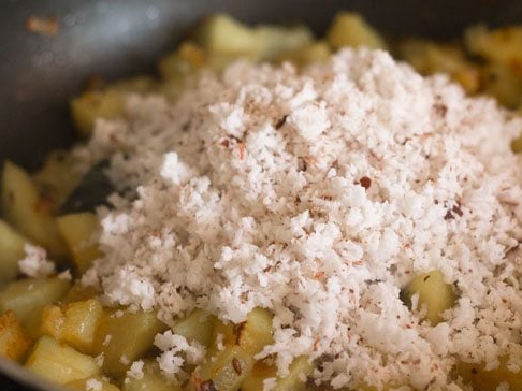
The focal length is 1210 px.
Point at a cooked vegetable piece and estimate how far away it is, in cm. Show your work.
Position in the image: (29, 210)
Edges: (3, 164), (59, 257)
Size in the image = sqrt((59 - 3)^2 + (257 - 164)^2) = 109 px
True size: about 2.7 cm
Depth = focal length * true size / size in the image = 1210 * 2.7 / 109 = 30.0 cm
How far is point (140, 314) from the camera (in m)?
0.268
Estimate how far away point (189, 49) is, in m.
0.338
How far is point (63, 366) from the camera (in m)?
0.261
